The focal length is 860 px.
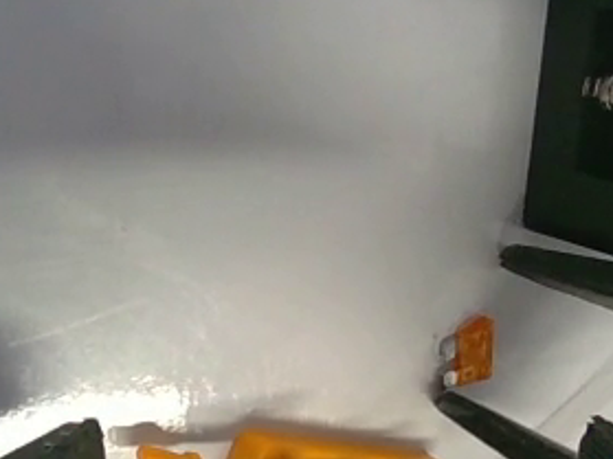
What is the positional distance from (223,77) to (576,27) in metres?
0.106

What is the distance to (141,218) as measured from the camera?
0.540 ft

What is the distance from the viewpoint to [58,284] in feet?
0.513

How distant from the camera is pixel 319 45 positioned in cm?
18.3

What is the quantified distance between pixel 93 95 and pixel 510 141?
12.4 cm

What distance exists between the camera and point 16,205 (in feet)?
0.485

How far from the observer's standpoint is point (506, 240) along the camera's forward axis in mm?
245

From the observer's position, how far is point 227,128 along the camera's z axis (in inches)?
6.78

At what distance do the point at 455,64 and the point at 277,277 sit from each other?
0.070 meters

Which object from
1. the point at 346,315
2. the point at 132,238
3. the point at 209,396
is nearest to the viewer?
the point at 132,238

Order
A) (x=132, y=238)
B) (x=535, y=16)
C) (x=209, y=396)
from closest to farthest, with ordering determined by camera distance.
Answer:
(x=132, y=238)
(x=209, y=396)
(x=535, y=16)

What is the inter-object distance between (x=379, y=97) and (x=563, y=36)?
6.4cm

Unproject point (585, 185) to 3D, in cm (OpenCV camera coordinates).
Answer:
(7.5, -1.2, 23.0)

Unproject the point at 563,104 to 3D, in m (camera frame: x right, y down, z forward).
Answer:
(0.069, -0.033, 0.232)

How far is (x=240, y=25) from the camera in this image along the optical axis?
16.9 cm

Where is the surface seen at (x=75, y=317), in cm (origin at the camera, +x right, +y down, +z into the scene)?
(-4.3, 1.6, 16.0)

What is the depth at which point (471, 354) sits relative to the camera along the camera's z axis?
0.243m

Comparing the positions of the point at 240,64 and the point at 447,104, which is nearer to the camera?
the point at 240,64

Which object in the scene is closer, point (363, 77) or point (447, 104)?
point (363, 77)

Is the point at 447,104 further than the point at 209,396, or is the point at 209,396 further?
the point at 447,104

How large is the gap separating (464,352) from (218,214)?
99 mm

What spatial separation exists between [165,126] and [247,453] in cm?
7.6

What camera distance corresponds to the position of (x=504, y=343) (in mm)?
258
